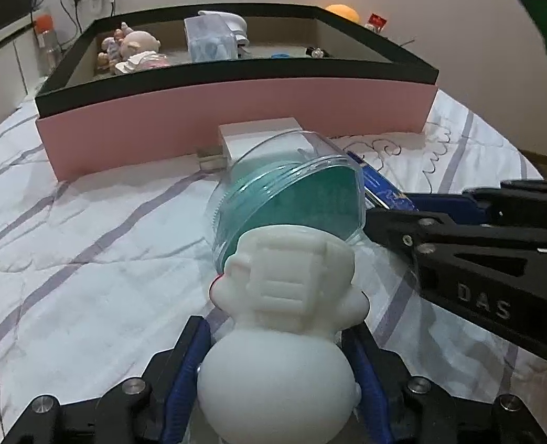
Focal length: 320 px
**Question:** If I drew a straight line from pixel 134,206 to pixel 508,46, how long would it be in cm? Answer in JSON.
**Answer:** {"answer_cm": 196.8}

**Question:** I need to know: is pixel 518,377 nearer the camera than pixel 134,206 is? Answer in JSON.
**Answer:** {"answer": true}

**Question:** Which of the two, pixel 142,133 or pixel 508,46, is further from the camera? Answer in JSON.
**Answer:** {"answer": "pixel 508,46"}

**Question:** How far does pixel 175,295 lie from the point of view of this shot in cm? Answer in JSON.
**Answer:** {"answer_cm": 12.7}

